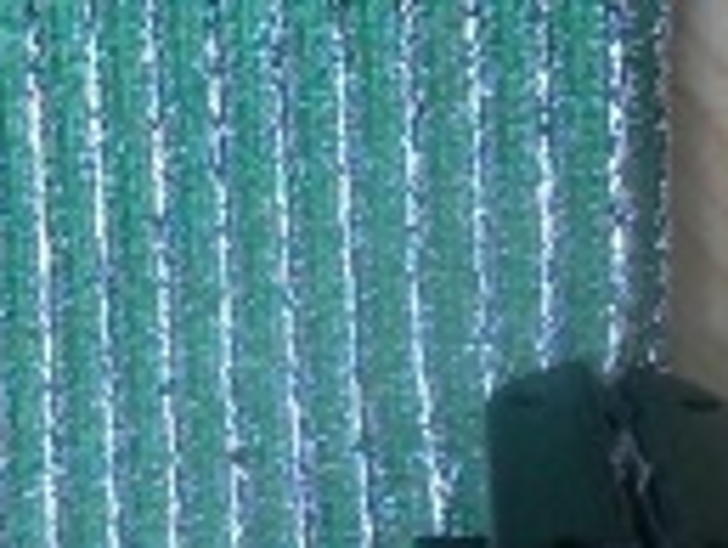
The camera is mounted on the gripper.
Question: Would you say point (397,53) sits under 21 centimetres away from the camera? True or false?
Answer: True.

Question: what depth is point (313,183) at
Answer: 11.4 centimetres.

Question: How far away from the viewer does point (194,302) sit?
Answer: 11.9 centimetres.

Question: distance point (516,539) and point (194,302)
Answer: 5.0 centimetres.

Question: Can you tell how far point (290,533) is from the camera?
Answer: 11.4 centimetres.

